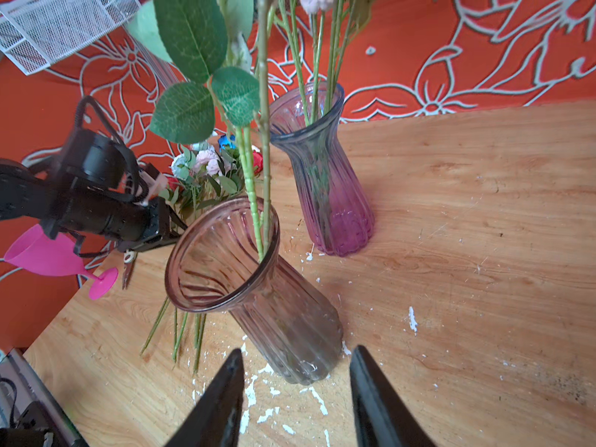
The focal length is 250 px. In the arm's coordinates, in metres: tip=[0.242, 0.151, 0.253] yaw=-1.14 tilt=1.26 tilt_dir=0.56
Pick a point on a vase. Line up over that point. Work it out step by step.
Vase: at (338, 213)
Going straight down, the gripper lands at: (387, 436)
Error right in the picture ~ -0.005 m
Error up in the picture ~ 0.218 m
Picture right, in the arm's axes = (cos(yaw), sin(yaw)) = (cos(-1.14), sin(-1.14)) = (0.418, -0.909)
Picture up, in the arm's axes = (-sin(yaw), cos(yaw)) = (0.909, 0.418)
Move = error right * picture right + error up * picture up = -0.005 * (0.418, -0.909) + 0.218 * (0.909, 0.418) = (0.196, 0.096) m
Goal = tip + move = (0.242, 0.151) + (0.196, 0.096) = (0.438, 0.247) m
Distance to move = sqrt(0.196**2 + 0.096**2) = 0.218 m
Already lined up (within 0.02 m)? 0.218 >= 0.02, so no
